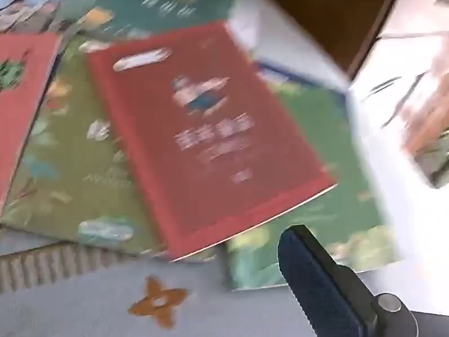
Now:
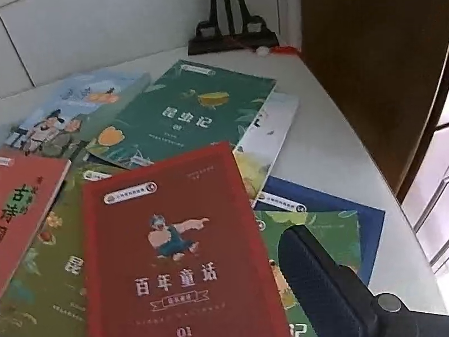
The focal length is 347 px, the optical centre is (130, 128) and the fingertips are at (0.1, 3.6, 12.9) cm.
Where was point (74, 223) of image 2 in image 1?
[86, 91]
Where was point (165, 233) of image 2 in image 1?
[193, 90]
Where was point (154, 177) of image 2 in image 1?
[166, 44]
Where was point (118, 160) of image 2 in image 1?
[114, 35]
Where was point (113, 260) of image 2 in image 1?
[147, 119]
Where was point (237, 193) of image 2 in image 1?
[245, 60]
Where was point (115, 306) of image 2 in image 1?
[165, 162]
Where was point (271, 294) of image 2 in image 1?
[300, 138]
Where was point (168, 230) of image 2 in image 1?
[195, 87]
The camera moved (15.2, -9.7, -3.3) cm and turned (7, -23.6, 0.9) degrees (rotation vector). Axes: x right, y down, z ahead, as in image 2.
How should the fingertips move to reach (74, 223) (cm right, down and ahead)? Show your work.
In image 1: (86, 91)
Lens distortion: small
With the camera's turn undone = (86, 91) rotated by (-7, 23.6, -0.9) degrees = (232, 133)
Disparity in x = 232 − 74 = 158 px
Pixels from centre = 232 − 130 = 102 px
Depth = (focal length × move right − pixels from centre × move ahead) ÷ disparity = (347 × 15.2 − 102 × (-3.3)) ÷ 158 = (5274.4 − (-336.6)) ÷ 158 = 5611 ÷ 158 = 35.5 cm
Right of the camera ≈ -5.9 cm
Down from the camera ≈ 10.1 cm
From the fingertips = (right, down, depth) − fingertips = (-5.9, 10.1, 35.5) − (0.1, 3.6, 12.9) = (-6.0, 6.5, 22.6) cm
Would the fingertips close on that exact spot? no
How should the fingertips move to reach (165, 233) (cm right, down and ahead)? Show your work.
In image 1: (193, 90)
Lens distortion: small
With the camera's turn undone = (193, 90) rotated by (-7, 23.6, -0.9) degrees = (362, 128)
Disparity in x = 362 − 165 = 197 px
Pixels from centre = 362 − 130 = 232 px
Depth = (focal length × move right − pixels from centre × move ahead) ÷ disparity = (347 × 15.2 − 232 × (-3.3)) ÷ 197 = (5274.4 − (-765.6)) ÷ 197 = 6040 ÷ 197 = 30.7 cm
Right of the camera ≈ 3.2 cm
Down from the camera ≈ 9.6 cm
From the fingertips = (right, down, depth) − fingertips = (3.2, 9.6, 30.7) − (0.1, 3.6, 12.9) = (3.1, 6.0, 17.8) cm
Would the fingertips close on that exact spot? no
